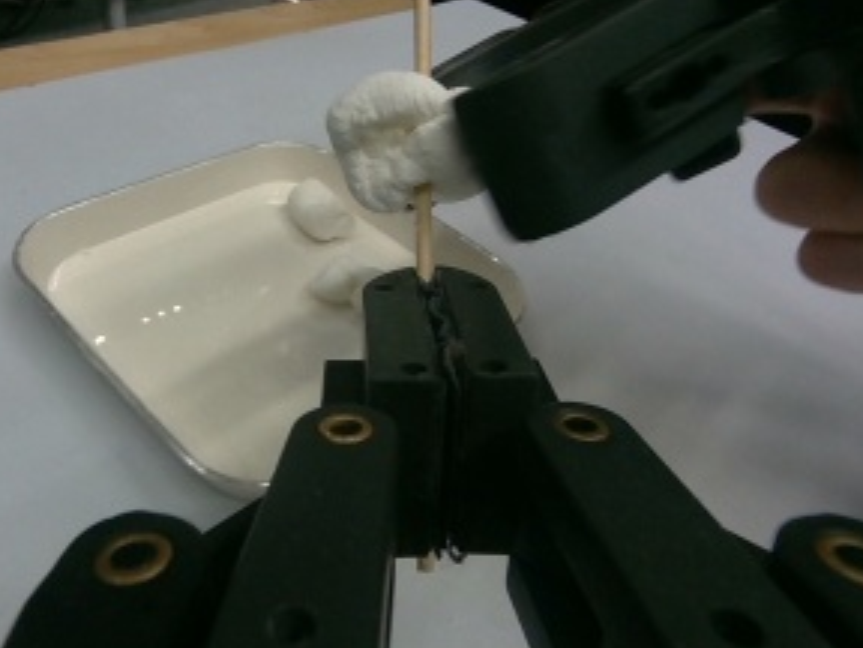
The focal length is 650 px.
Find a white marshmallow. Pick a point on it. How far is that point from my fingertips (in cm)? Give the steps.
Where the fingertips would meet: at (418, 346), depth ≈ 11.4 cm
White marshmallow: at (322, 217), depth ≈ 28.3 cm
Forward = object depth − fingertip depth = 28.3 − 11.4 = 16.9 cm
Right of the fingertips ≈ -2.7 cm
Down from the fingertips ≈ -4.5 cm
Straight-line distance = √(forward² + right² + down²) = √(16.9² + (-2.7)² + (-4.5)²) = 17.7 cm
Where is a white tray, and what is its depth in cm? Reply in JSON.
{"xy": [169, 265], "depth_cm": 26.0}
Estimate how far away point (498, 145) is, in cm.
8.9
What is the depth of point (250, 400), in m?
0.22
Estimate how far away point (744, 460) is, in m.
0.23
